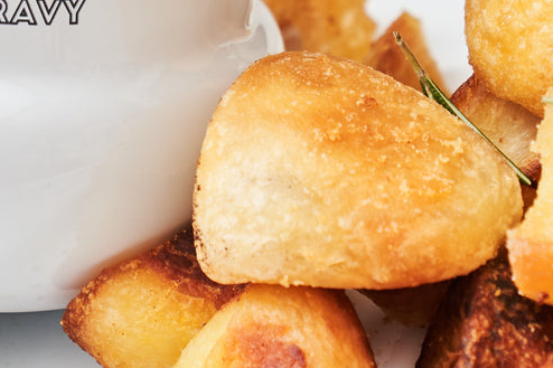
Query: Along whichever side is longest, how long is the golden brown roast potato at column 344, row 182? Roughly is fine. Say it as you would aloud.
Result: fifty-two millimetres
